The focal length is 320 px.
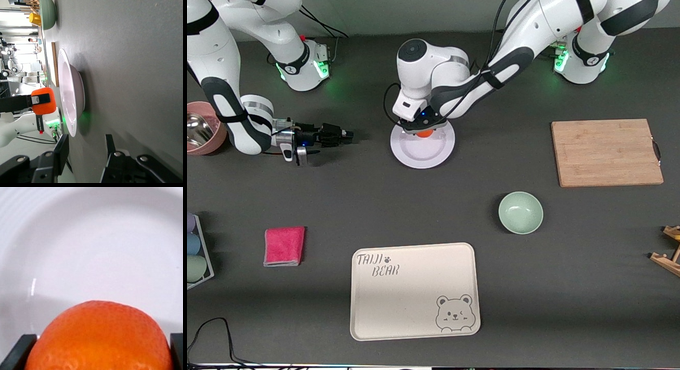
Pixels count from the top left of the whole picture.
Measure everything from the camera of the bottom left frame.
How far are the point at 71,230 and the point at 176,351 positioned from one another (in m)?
0.106

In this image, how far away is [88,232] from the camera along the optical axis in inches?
8.20

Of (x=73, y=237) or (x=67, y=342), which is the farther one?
(x=73, y=237)

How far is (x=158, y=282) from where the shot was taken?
0.213m

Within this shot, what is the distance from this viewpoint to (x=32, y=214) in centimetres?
19.6

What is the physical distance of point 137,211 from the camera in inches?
7.95

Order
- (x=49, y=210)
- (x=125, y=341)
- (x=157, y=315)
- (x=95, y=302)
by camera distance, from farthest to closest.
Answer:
(x=157, y=315), (x=49, y=210), (x=95, y=302), (x=125, y=341)

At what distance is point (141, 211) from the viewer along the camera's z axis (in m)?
0.201

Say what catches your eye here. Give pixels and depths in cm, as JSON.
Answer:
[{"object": "orange", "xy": [97, 364], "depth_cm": 11.5}]

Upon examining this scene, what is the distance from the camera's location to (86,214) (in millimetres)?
203

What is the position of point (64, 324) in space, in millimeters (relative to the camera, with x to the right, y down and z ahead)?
(-11, 18, 133)

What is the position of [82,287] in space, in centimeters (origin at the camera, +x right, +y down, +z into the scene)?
(-0.6, 0.6, 21.8)

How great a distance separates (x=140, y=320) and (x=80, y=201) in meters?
0.095

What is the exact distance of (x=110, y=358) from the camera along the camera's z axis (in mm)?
116

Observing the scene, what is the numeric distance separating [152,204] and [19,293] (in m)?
0.103

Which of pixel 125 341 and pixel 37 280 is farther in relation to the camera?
pixel 37 280

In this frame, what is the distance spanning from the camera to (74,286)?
21.8 cm

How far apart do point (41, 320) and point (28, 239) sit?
5.6 centimetres
